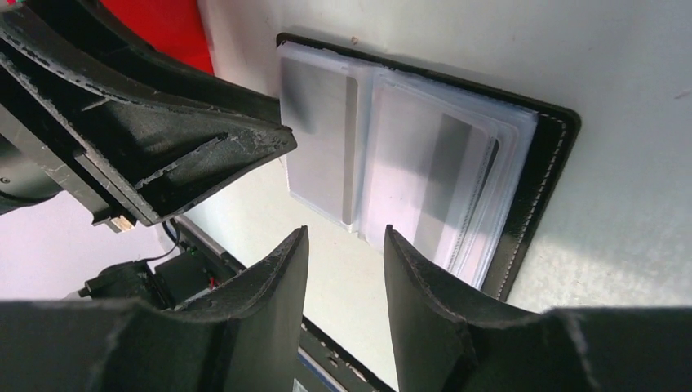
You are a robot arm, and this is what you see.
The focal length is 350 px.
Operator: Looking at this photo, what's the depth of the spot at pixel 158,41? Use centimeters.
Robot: 23.6
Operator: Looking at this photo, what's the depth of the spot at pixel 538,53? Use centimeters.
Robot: 11.1
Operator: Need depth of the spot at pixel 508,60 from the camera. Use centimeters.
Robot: 11.8
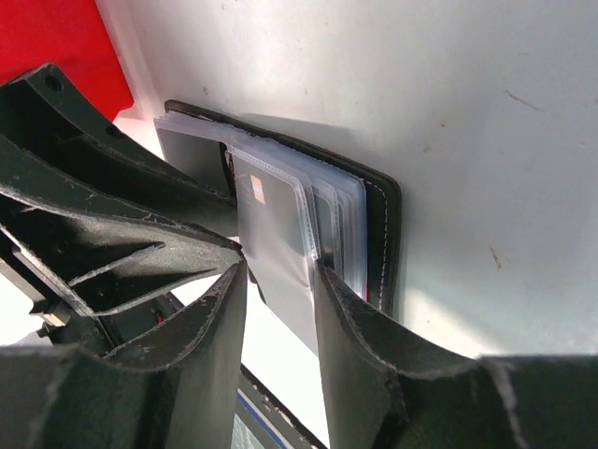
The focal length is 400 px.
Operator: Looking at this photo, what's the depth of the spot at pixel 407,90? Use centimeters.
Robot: 10.4
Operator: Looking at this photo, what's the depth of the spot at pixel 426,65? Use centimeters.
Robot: 9.7
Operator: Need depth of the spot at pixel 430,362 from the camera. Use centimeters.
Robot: 6.6
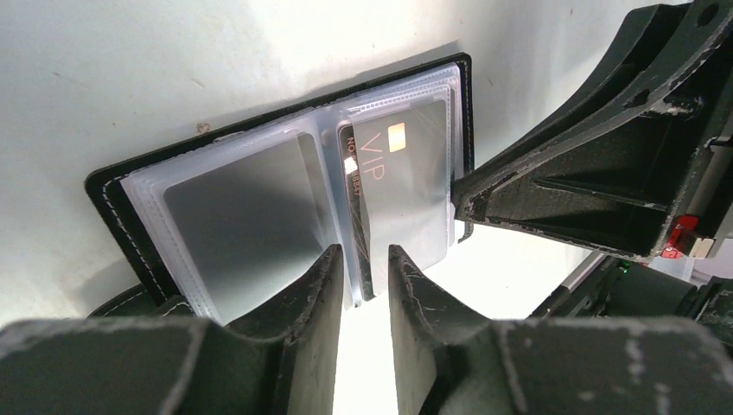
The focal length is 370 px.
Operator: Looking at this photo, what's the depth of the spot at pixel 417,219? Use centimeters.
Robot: 18.8
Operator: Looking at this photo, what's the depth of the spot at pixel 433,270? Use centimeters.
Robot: 21.8
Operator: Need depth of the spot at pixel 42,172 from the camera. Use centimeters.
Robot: 10.3
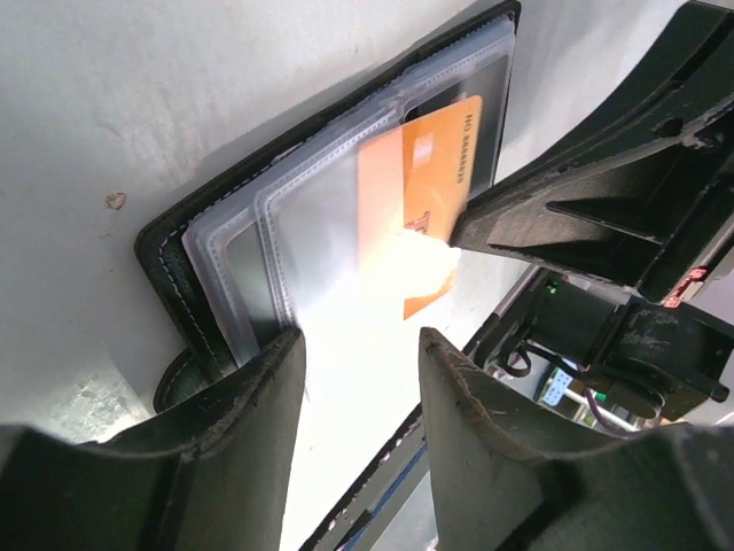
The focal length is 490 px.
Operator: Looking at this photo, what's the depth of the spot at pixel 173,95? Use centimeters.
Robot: 9.5
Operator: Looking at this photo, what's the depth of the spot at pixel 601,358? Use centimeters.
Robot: 39.7
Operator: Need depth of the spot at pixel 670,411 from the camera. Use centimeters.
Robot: 37.1
